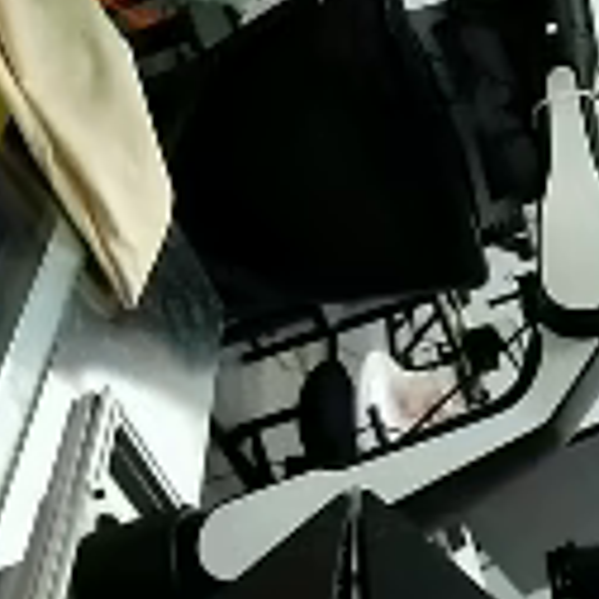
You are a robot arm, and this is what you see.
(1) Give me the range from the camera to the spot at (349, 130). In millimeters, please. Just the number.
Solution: 1650
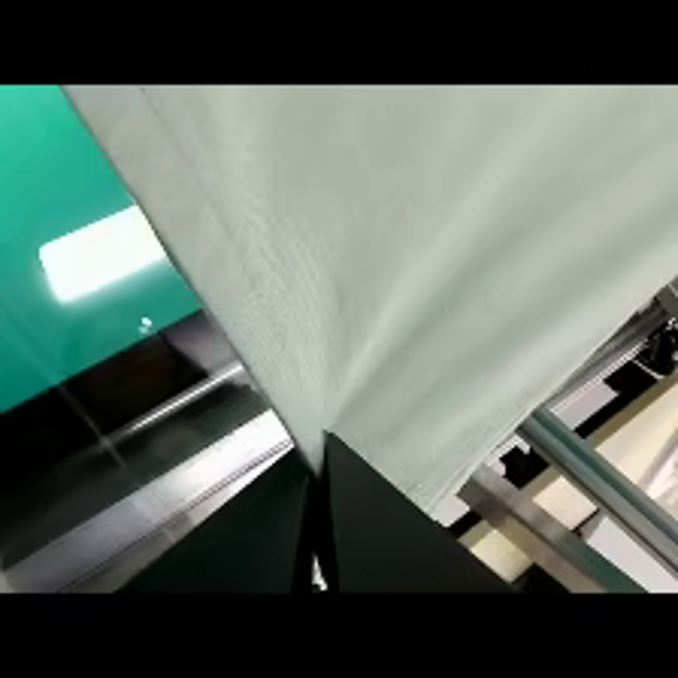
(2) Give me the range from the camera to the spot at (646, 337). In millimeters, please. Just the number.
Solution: 698
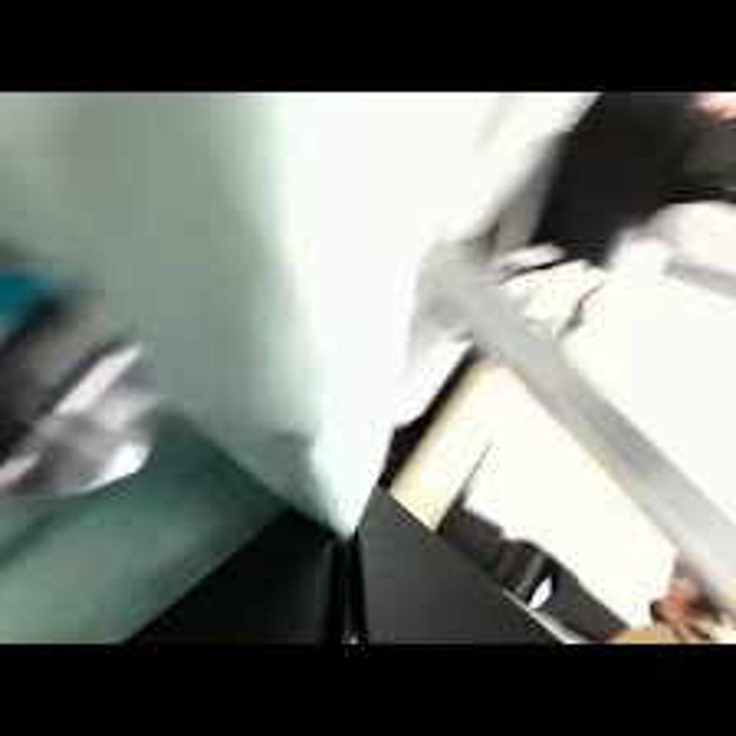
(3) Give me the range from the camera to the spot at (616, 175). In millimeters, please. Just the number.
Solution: 504
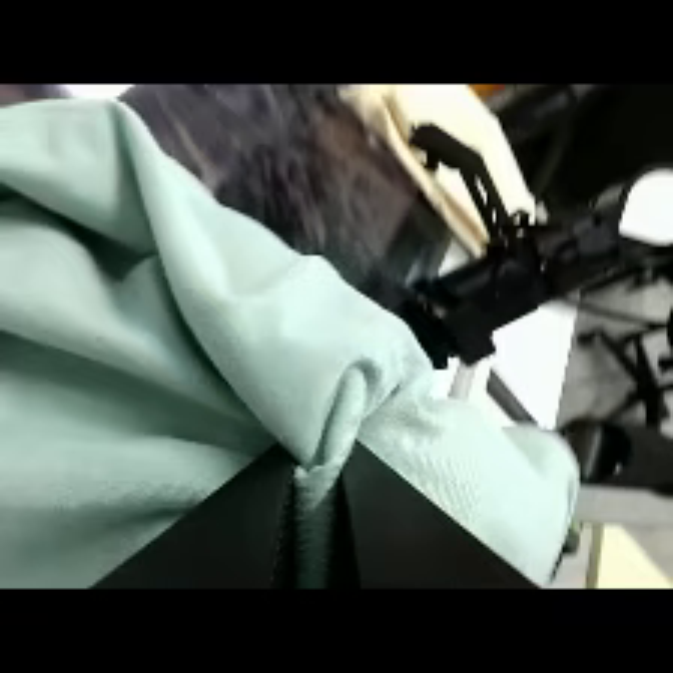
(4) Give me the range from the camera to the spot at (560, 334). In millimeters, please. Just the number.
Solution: 1042
